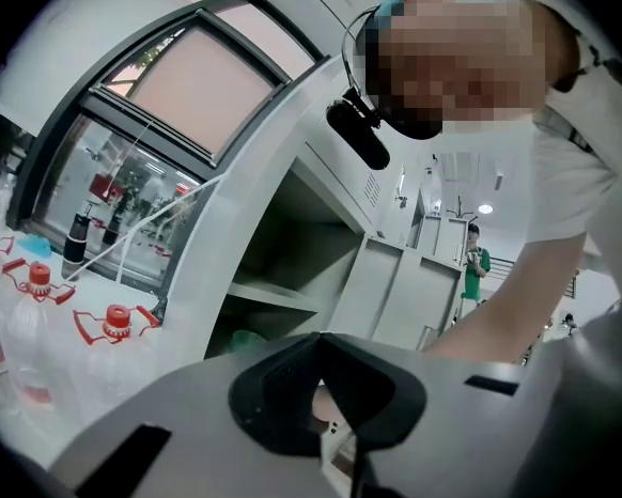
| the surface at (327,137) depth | 24.4 centimeters |
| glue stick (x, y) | not in frame |
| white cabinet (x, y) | (291,270) |
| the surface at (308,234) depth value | 54.8 centimeters |
